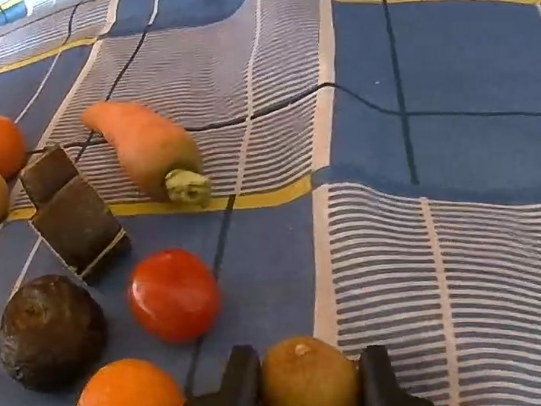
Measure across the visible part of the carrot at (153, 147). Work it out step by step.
Real size ~ 2.8 cm
Endpoints: (126, 172), (180, 125)
Apparent size = sqrt((180 - 126)**2 + (172 - 125)**2) = 72 px
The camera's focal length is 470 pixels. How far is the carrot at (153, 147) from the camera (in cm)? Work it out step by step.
Distance from the camera = focal length * real size / apparent size = 470 * 2.8 / 72 = 18.3 cm
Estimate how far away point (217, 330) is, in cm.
14.6
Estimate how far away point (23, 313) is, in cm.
13.7
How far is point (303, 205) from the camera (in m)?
0.16
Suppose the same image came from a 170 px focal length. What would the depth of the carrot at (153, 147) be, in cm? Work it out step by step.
Distance from the camera = focal length * real size / apparent size = 170 * 2.8 / 72 = 6.6 cm
